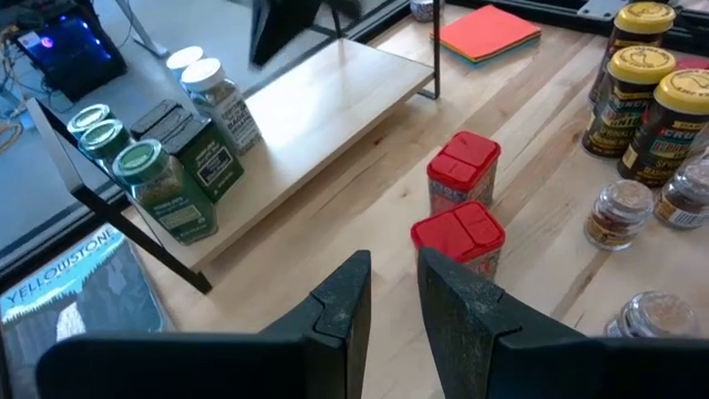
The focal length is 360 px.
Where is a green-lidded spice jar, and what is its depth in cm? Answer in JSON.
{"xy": [163, 188], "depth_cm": 31.2}
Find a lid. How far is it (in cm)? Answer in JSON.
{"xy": [469, 154], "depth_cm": 33.0}
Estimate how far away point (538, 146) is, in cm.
42.6
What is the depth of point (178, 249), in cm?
36.7
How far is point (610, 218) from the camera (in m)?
0.31
